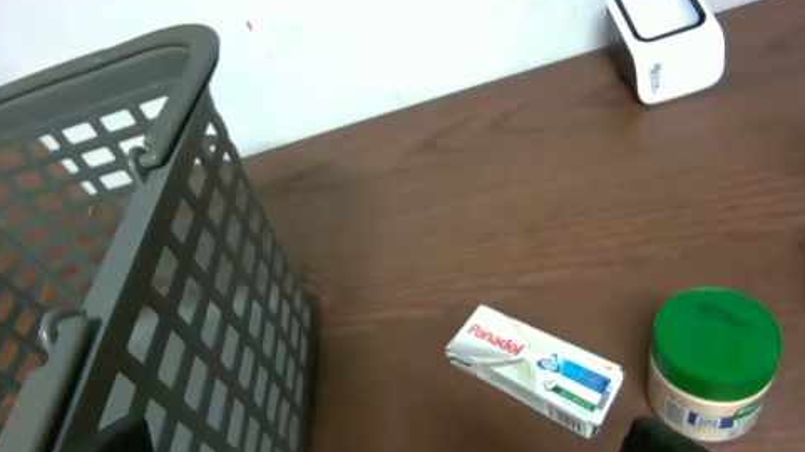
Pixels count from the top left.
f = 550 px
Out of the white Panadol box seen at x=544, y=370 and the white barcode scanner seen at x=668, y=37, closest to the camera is the white Panadol box.
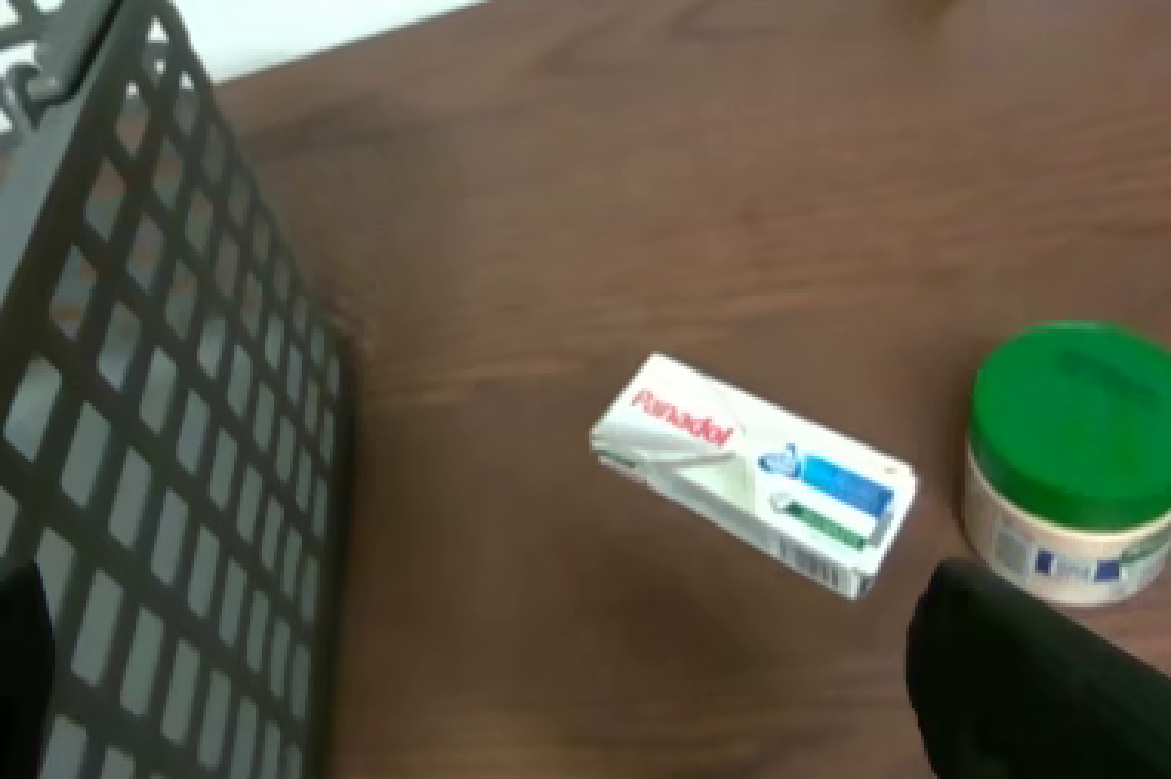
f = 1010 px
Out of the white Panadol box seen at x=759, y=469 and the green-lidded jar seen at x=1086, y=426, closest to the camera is the green-lidded jar.
